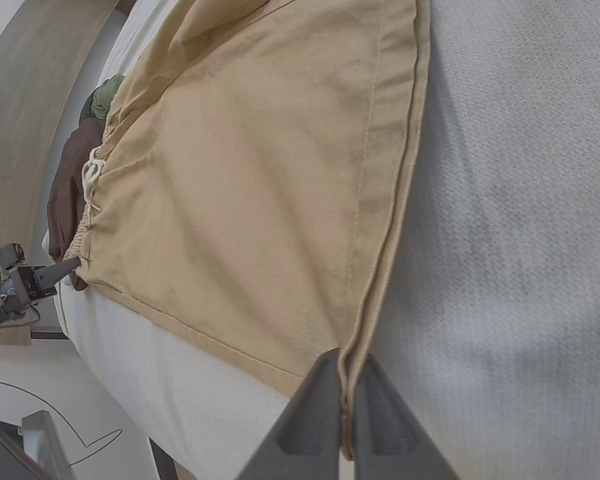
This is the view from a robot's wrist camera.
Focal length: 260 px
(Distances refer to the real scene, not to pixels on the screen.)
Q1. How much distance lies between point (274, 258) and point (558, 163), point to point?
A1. 5.1 inches

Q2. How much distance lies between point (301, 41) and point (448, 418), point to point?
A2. 8.3 inches

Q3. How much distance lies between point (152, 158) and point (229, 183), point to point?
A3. 5.6 inches

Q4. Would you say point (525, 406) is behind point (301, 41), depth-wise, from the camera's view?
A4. no

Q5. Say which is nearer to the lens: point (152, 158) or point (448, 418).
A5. point (448, 418)

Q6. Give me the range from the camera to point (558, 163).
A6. 2.5 inches

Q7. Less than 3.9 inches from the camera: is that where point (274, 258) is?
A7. no

